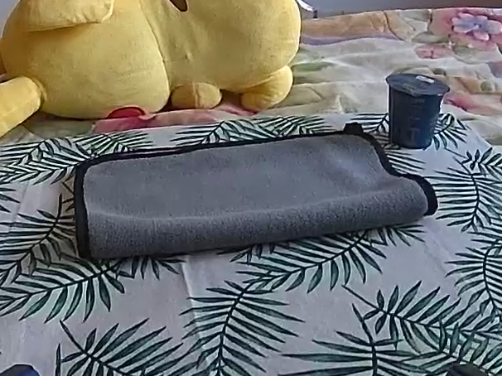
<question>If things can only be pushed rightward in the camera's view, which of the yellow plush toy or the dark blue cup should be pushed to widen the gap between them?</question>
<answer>The dark blue cup</answer>
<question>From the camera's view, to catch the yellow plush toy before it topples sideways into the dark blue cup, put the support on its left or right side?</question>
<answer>Right</answer>
